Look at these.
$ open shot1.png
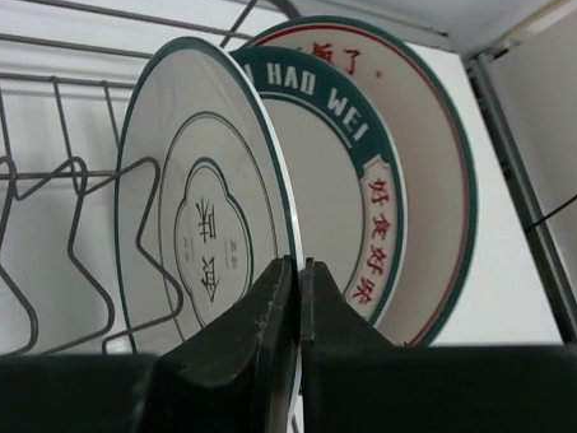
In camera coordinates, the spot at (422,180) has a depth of 22.5 centimetres.
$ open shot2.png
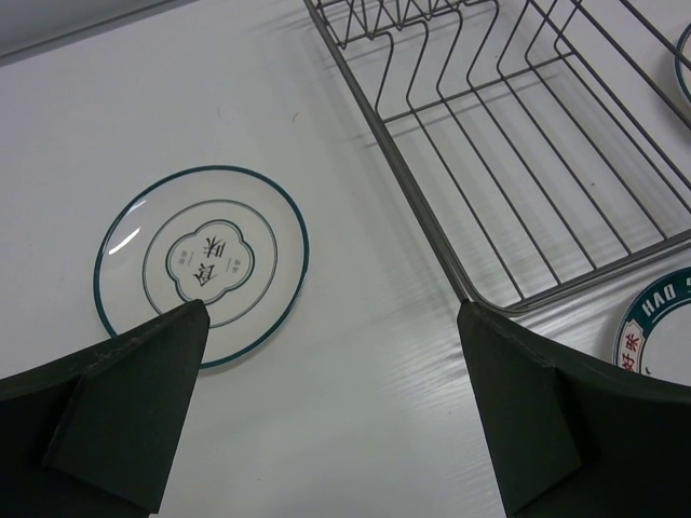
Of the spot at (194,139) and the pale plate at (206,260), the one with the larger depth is the spot at (194,139).
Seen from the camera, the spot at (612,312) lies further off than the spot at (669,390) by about 24.8 centimetres.
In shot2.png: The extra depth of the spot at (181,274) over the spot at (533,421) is 26.4 centimetres.
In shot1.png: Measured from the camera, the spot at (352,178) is 24.2 centimetres away.
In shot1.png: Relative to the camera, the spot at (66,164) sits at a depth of 31.1 centimetres.
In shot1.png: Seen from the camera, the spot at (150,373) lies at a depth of 3.9 centimetres.
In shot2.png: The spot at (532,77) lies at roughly 41.2 centimetres from the camera.
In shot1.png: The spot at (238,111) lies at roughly 16.5 centimetres from the camera.
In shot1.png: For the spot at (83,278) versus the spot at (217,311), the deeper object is the spot at (83,278).
